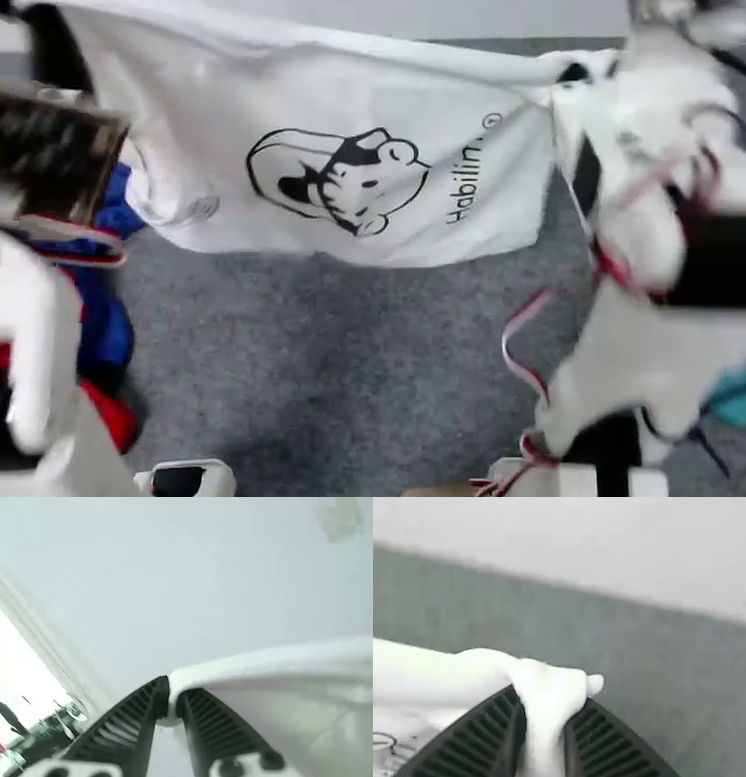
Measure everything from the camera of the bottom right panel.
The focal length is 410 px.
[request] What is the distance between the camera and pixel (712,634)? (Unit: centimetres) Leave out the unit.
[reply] 54.3
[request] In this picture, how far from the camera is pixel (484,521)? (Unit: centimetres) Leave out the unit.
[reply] 48.2
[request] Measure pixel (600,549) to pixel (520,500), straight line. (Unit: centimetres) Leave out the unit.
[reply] 11.1
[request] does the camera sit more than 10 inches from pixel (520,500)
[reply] Yes.
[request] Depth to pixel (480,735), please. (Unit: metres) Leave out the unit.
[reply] 0.105
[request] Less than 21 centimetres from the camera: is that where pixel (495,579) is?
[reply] No.
